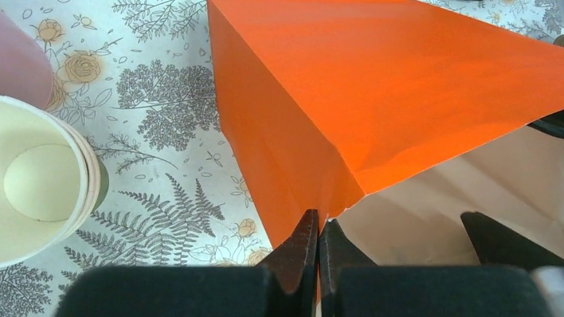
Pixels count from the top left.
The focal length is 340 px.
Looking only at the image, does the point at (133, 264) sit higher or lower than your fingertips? In the image, the point at (133, 264) appears lower than the fingertips.
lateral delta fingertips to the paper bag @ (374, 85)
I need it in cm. Estimate: 2.6 cm to the right.
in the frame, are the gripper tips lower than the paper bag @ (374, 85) Yes.
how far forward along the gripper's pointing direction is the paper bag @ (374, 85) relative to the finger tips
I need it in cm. About 5.6 cm along the axis.
